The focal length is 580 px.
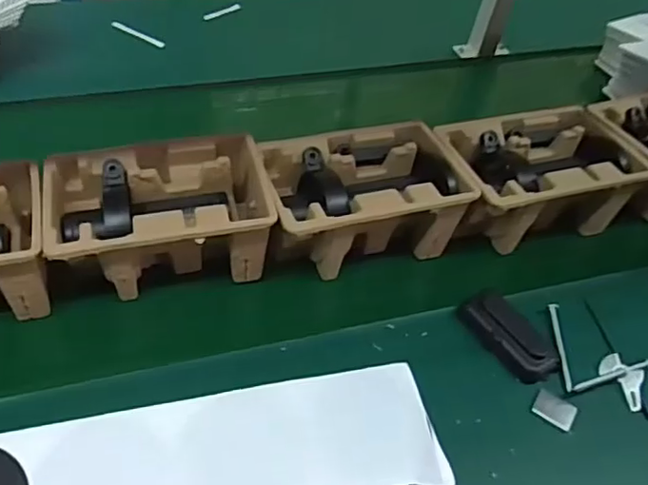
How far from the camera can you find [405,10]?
113.4 centimetres

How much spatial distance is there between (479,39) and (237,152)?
2.083ft

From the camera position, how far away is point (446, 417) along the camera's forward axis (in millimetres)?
584

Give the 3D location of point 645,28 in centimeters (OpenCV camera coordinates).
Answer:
(56.8, -38.1, 110.0)

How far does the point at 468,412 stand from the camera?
58.2 centimetres

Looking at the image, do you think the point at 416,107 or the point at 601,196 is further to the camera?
the point at 416,107

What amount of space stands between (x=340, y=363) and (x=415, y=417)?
0.145 meters

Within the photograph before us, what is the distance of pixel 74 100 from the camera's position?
3.248 ft

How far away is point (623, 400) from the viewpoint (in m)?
0.612

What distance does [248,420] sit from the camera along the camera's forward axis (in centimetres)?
47.4

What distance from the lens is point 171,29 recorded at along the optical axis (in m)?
1.072

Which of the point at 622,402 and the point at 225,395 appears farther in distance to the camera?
the point at 622,402

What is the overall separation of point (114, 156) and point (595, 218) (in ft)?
1.957

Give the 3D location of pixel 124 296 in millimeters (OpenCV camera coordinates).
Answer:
(-215, 58, 610)

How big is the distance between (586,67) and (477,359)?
78.0 centimetres

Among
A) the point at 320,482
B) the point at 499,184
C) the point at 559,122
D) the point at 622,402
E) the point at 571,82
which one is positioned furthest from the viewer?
the point at 571,82

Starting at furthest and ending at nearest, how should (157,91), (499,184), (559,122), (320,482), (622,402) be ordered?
(157,91), (559,122), (499,184), (622,402), (320,482)

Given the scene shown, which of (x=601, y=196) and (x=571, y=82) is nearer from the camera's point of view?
(x=601, y=196)

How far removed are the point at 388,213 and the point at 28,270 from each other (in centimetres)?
35.9

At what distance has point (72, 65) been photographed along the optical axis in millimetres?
985

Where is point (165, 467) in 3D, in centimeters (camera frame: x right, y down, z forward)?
(-12.1, 17.1, 43.3)

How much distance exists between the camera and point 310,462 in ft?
1.504

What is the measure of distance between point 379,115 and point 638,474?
2.923 feet
